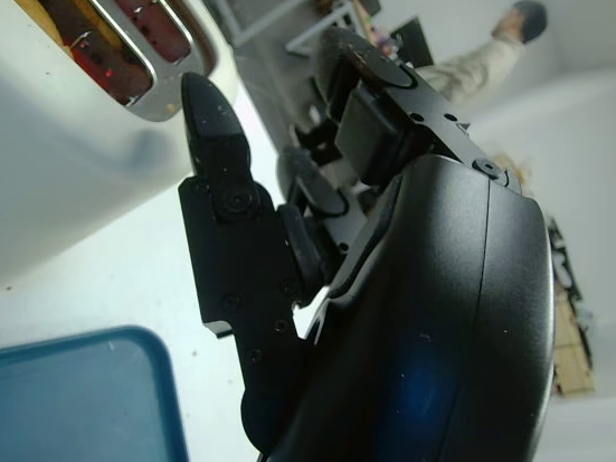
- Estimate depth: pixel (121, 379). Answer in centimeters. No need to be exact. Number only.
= 23
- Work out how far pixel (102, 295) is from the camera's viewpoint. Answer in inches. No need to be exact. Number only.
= 9
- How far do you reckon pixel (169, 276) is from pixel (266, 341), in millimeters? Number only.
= 258
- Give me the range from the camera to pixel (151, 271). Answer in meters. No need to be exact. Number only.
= 0.28
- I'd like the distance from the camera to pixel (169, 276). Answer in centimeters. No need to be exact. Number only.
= 30
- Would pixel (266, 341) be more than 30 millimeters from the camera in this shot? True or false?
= true
